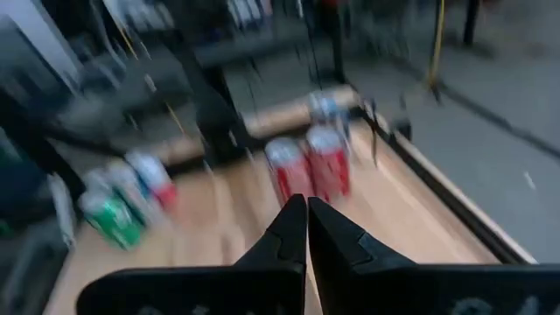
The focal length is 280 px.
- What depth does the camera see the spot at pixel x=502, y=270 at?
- 3.6 cm.
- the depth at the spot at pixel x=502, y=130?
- 181.9 cm.
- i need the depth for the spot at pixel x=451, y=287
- 3.5 cm.
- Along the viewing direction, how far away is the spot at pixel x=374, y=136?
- 69.3 cm.
